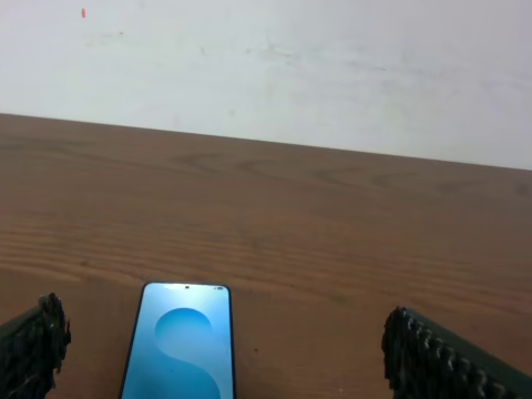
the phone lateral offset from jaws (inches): left by 1.2
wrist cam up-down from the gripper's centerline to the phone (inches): down by 5.5
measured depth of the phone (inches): 9.7
